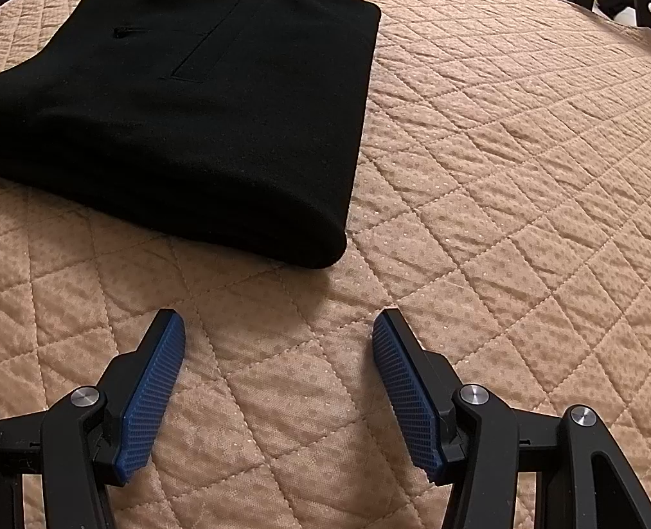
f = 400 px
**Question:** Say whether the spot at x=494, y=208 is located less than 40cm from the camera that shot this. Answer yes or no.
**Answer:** Yes.

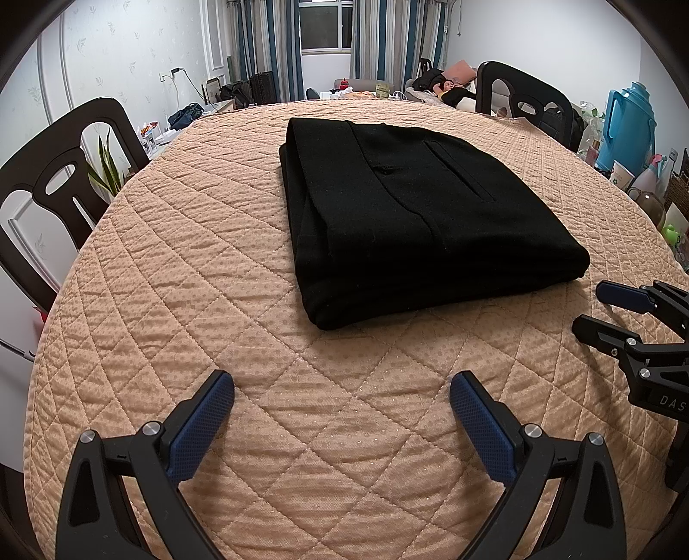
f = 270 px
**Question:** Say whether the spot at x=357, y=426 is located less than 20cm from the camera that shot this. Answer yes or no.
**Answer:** Yes.

